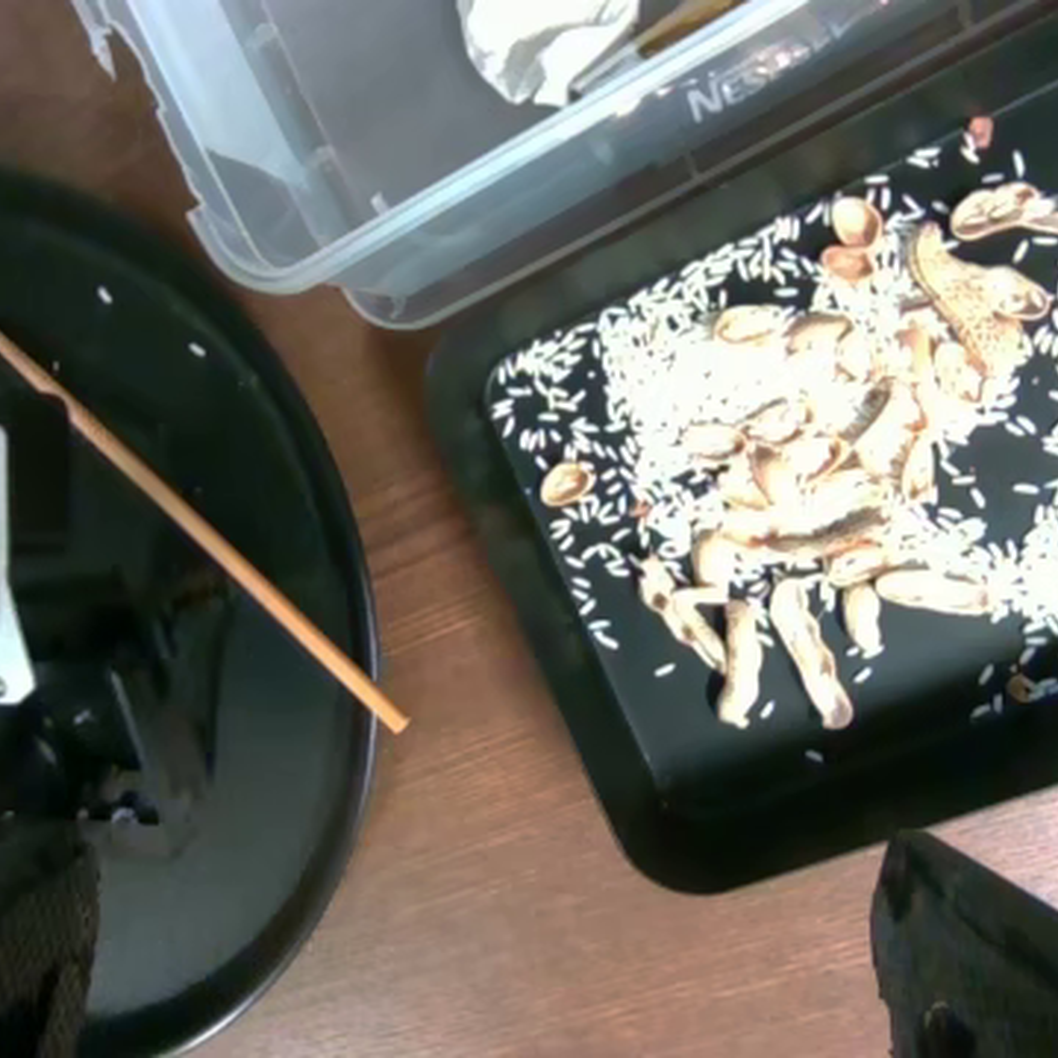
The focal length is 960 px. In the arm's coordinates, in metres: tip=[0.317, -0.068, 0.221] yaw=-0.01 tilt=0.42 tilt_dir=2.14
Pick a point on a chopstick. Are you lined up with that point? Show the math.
Chopstick: pixel (107, 442)
Going straight down, the gripper lands at: (645, 580)
Gap right in the picture ≈ -0.194 m
Gap up in the picture ≈ 0.044 m
Picture right, in the arm's axes = (cos(yaw), sin(yaw)) = (cos(-0.01), sin(-0.01)) = (1.000, -0.010)
Picture up, in the arm's axes = (-sin(yaw), cos(yaw)) = (0.010, 1.000)
Move = gap right × picture right + gap up × picture up = -0.194 × (1.000, -0.010) + 0.044 × (0.010, 1.000) = (-0.194, 0.046) m
Goal = tip + move = (0.317, -0.068) + (-0.194, 0.046) = (0.123, -0.022) m
Distance to move = √((-0.194)² + 0.046²) = 0.199 m
Lined up (within 0.02 m)? 0.199 ≥ 0.02, so no
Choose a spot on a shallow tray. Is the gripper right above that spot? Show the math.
Shallow tray: pixel (733, 803)
Going straight down, the gripper lands at: (645, 580)
Gap right in the picture ≈ 0.030 m
Gap up in the picture ≈ -0.074 m
Picture right, in the arm's axes = (cos(yaw), sin(yaw)) = (cos(-0.01), sin(-0.01)) = (1.000, -0.010)
Picture up, in the arm's axes = (-sin(yaw), cos(yaw)) = (0.010, 1.000)
Move = gap right × picture right + gap up × picture up = 0.030 × (1.000, -0.010) + (-0.074) × (0.010, 1.000) = (0.029, -0.074) m
Goal = tip + move = (0.317, -0.068) + (0.029, -0.074) = (0.346, -0.142) m
Distance to move = √(0.029² + (-0.074)²) = 0.079 m
Lined up (within 0.02 m)? 0.079 ≥ 0.02, so no
